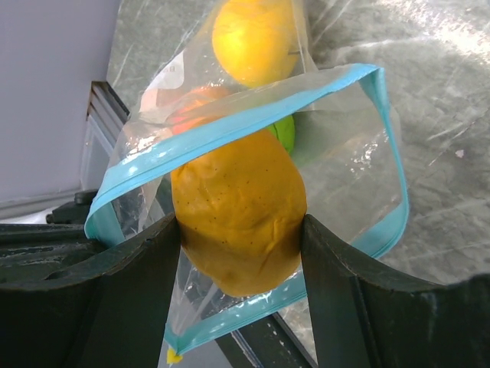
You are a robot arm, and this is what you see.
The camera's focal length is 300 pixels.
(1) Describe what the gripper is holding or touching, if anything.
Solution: The gripper is holding a rounded orange-yellow object between its black fingers.
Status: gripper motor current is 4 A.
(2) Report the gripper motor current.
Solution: 4 A
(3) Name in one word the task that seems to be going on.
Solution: bagging
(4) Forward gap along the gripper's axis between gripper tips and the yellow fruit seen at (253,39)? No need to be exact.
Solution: 16 cm
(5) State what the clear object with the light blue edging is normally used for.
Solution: holding and carrying items
